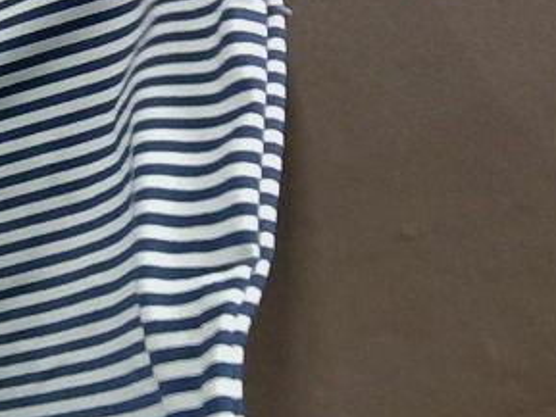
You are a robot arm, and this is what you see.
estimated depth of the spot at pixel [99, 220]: 10 inches.
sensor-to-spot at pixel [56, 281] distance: 10 inches.
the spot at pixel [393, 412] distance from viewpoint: 10 inches.
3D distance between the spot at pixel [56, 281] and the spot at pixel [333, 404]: 3 inches.
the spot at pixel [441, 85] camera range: 9 inches.
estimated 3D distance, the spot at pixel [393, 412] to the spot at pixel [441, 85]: 3 inches.
